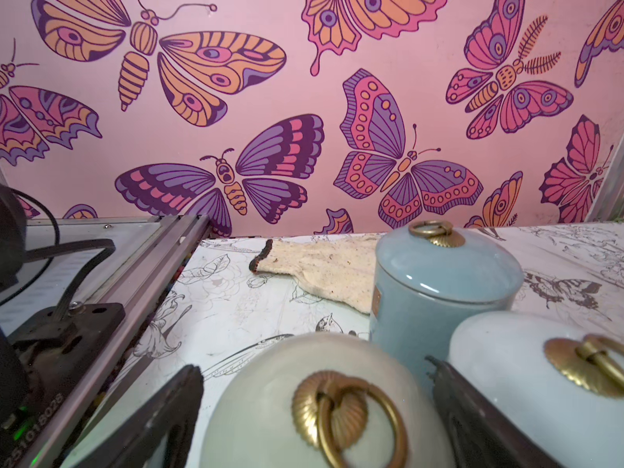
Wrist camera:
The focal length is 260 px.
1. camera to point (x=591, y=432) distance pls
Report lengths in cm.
The camera is 7.4cm from point (x=591, y=432).
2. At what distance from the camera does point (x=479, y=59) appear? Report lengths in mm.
The camera is 380mm from point (x=479, y=59).
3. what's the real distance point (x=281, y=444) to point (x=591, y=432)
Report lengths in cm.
About 8.8cm, straight-line.
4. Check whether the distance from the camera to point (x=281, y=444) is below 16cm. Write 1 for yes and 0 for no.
1
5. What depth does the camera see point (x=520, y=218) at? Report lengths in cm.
Depth: 49.7cm.
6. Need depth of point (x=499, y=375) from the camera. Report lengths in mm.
Maybe 91mm.
